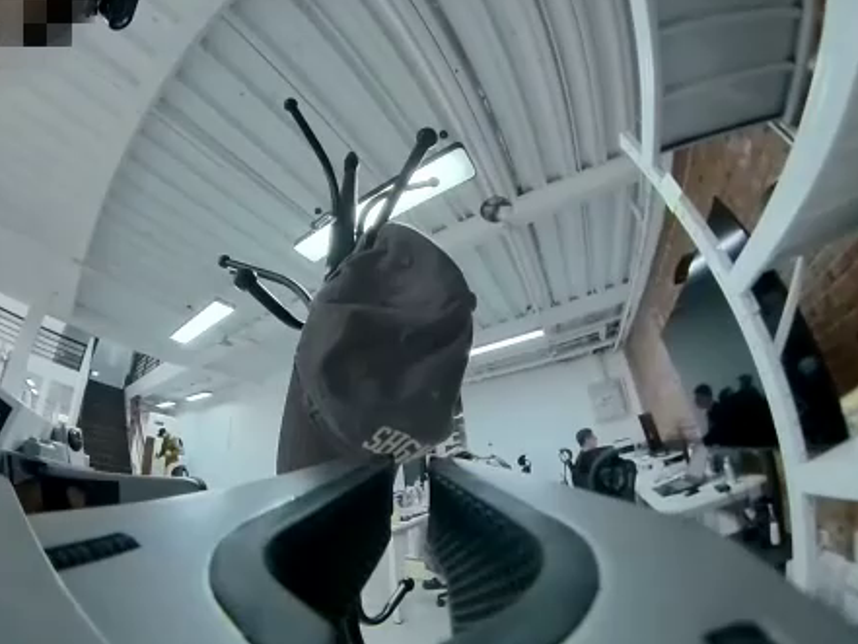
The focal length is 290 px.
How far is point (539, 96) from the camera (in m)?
1.347
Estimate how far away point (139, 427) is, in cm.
461.3
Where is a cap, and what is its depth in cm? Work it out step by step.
Position in the image: (386, 341)
Opposite edges: (301, 340), (463, 374)
Size in pixels = sqrt((463 - 301)^2 + (374 - 340)^2) = 166 px
True size ≈ 11.6 cm
Distance = focal length * true size / size in pixels = 290 * 11.6 / 166 = 20.3 cm
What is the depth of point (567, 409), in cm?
395.6
